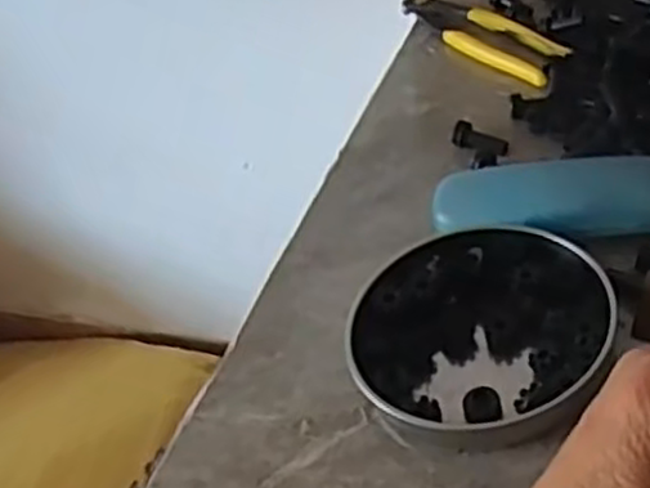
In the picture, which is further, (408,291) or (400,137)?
(400,137)

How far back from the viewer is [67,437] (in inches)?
54.59

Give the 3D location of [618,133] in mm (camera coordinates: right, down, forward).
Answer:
(198, -76, 594)

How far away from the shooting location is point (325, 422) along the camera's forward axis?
0.496m

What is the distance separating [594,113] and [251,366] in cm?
28.5

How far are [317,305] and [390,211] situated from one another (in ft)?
0.302

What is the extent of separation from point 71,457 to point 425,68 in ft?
2.818

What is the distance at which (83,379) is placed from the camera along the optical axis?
151.6cm

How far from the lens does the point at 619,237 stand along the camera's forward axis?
52.5cm

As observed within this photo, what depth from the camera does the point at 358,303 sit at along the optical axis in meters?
0.518

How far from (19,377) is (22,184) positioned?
0.297 m

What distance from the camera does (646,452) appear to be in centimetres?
19.4

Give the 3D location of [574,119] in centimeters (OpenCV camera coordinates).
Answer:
(17.4, -8.8, 62.0)

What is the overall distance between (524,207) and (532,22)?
0.835ft

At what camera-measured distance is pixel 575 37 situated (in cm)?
68.2

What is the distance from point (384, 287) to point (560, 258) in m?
0.100

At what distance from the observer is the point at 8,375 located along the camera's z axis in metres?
1.600

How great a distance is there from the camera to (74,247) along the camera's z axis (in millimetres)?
1578

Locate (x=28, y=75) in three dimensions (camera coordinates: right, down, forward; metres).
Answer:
(-0.399, -0.241, 1.462)
